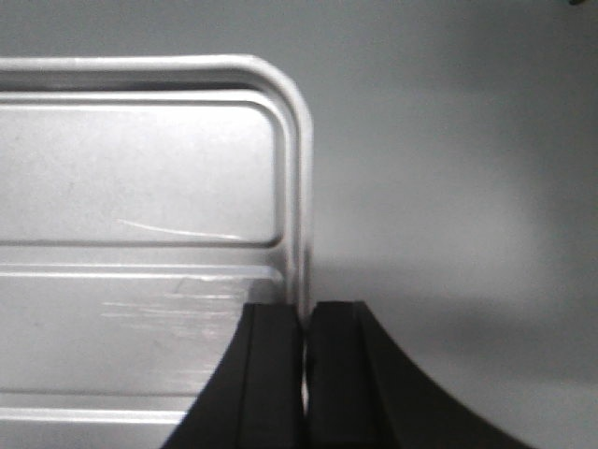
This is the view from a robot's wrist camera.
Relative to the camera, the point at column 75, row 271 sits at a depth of 0.128 m.
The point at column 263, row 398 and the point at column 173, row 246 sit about 0.059 m from each other.
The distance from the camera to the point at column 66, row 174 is 0.124 m.
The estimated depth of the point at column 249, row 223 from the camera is 0.124 m.
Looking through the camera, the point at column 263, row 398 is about 0.078 m away.
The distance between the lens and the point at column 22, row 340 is 0.137 m.
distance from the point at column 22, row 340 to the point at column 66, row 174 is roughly 0.054 m
